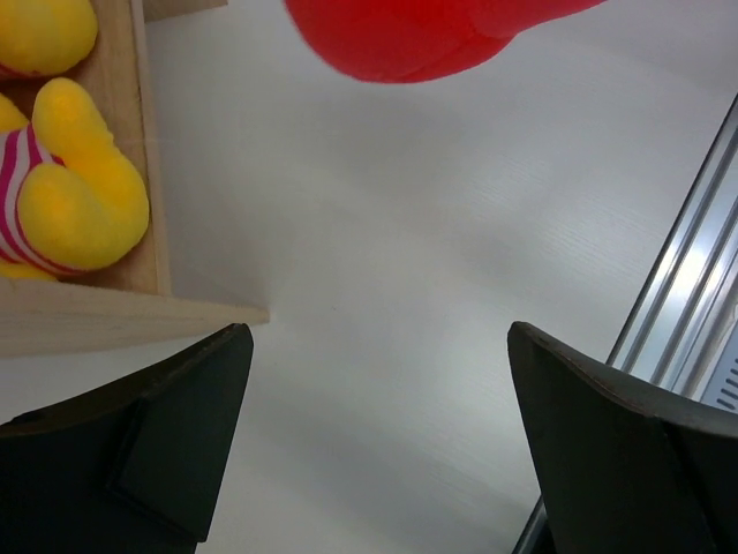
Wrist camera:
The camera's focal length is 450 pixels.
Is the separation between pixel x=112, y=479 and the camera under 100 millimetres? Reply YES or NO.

YES

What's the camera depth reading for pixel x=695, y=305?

Pixel x=695, y=305 appears at a camera distance of 454 millimetres.

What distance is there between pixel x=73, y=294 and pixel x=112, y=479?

The estimated distance from pixel x=112, y=479 to pixel x=73, y=294 is 164 millimetres.

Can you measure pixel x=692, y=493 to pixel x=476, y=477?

The real-world distance between pixel x=692, y=493 and pixel x=476, y=477 is approximately 433 millimetres.

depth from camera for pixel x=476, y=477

The z-distance from the camera to pixel x=476, y=477 is 454 millimetres.

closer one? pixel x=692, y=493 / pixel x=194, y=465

Depth-wise, of pixel x=692, y=493 and pixel x=194, y=465, the nearer is pixel x=692, y=493.

